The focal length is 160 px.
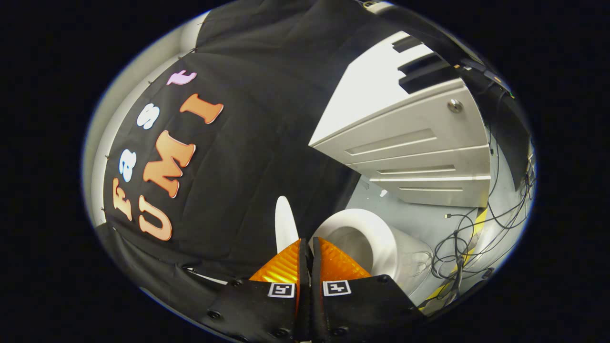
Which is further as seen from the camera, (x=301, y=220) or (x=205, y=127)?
(x=301, y=220)

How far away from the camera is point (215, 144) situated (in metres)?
0.804

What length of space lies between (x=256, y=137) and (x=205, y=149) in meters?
0.337

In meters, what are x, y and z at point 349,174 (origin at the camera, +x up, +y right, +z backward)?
(0.033, 0.316, -1.221)

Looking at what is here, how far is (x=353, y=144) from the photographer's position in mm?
349

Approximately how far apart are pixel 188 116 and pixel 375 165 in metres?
1.092

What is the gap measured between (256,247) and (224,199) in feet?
1.593

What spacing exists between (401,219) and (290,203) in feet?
2.350

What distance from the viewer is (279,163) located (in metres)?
0.988

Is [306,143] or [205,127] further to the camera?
[306,143]

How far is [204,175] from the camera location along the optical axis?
79.0 cm

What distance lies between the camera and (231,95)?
806 millimetres

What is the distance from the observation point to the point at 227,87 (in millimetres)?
784

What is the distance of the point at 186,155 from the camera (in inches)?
28.50

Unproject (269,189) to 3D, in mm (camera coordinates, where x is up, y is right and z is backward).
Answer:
(-86, -260, -976)

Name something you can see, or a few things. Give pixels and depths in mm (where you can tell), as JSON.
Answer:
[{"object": "white cabinet", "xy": [419, 152]}, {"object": "grey floor", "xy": [419, 216], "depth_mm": 615}, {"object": "seat ring", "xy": [376, 238]}, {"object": "yellow strip", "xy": [479, 221]}, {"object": "open bowl", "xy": [350, 240]}, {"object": "black booth cloth", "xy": [248, 157], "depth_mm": 899}]

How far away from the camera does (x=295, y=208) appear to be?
42.27 inches
